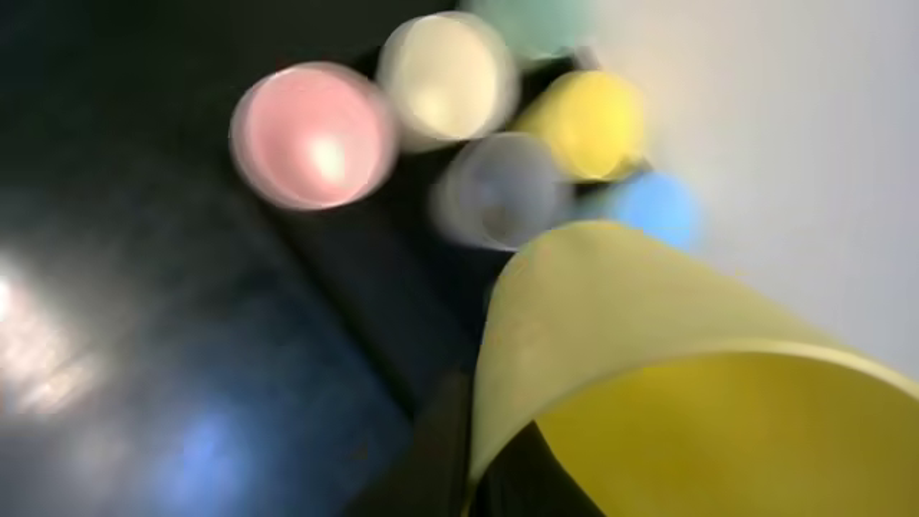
> Suppose a fan blew on the pink cup located at [310, 128] from the side that faces away from the centre of the picture. Which way would it get pushed, right or left?
right
> When shrinking the frame from the right edge only, which survives the crop longest, the yellow cup located at [585, 117] or the pink cup located at [310, 128]?
the pink cup
